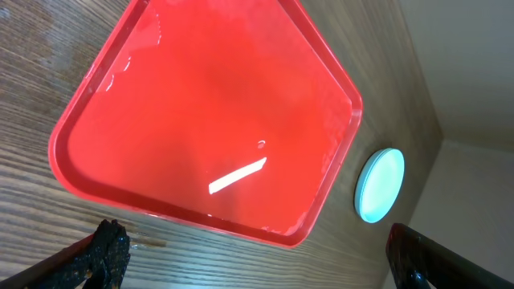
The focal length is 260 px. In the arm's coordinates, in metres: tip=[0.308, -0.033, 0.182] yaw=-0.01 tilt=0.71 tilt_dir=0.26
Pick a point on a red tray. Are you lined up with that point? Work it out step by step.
Red tray: pixel (206, 129)
Spot straight below the gripper: (121, 135)
Gap right in the picture ≈ 0.089 m
Gap up in the picture ≈ -0.007 m (as if seen from straight overhead; perspective puts the point's pixel above the landing spot)
Picture right, in the arm's axes = (cos(yaw), sin(yaw)) = (cos(-0.01), sin(-0.01)) = (1.000, -0.010)
Picture up, in the arm's axes = (-sin(yaw), cos(yaw)) = (0.010, 1.000)
Move = gap right × picture right + gap up × picture up = 0.089 × (1.000, -0.010) + (-0.007) × (0.010, 1.000) = (0.089, -0.008) m
Target = tip + move = (0.308, -0.033) + (0.089, -0.008) = (0.397, -0.041) m
Length of the move = √(0.089² + (-0.008)²) = 0.089 m
Lined up (within 0.02 m)? 0.089 ≥ 0.02, so no
